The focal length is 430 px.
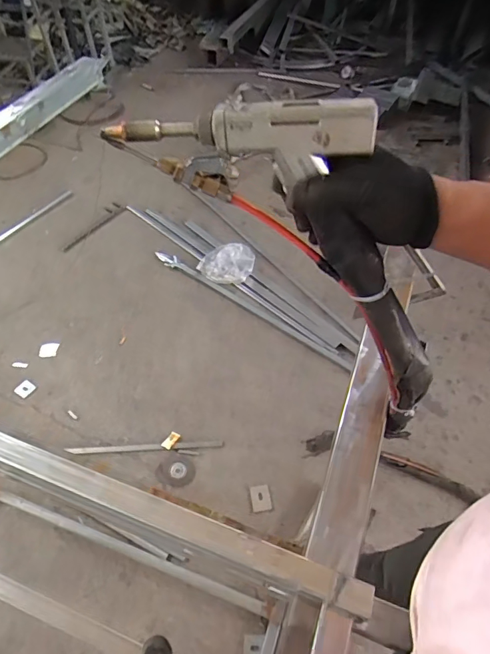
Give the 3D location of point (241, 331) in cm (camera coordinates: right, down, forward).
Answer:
(-1.6, 2.1, 185.1)

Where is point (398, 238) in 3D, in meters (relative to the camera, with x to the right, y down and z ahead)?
(0.148, -0.086, 0.420)

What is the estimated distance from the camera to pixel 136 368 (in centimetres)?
178.0

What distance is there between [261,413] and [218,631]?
0.686 metres

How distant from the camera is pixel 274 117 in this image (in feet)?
1.190

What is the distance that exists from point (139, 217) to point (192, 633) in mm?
1860

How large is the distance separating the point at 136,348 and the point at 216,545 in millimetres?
1440

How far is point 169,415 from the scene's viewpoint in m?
1.652

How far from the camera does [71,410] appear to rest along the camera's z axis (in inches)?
63.73

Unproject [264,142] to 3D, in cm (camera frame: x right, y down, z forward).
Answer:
(1.7, -15.8, 37.2)

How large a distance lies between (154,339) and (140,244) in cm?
58.7

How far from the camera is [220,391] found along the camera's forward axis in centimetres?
169.7

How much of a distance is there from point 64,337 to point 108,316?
0.218 meters

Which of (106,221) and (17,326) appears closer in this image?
(17,326)

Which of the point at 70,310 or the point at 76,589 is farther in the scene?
the point at 70,310

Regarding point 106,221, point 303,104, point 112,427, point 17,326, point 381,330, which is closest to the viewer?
point 303,104

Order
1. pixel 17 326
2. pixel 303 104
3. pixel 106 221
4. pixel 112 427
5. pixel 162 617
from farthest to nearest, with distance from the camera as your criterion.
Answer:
pixel 106 221, pixel 17 326, pixel 112 427, pixel 162 617, pixel 303 104

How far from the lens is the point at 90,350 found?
177.6 centimetres

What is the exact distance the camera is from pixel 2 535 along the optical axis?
1.381m

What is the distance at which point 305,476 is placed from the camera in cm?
147.9

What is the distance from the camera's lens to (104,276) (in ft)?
6.704

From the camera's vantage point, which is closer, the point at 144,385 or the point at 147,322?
the point at 144,385

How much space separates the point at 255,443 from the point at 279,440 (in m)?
0.088
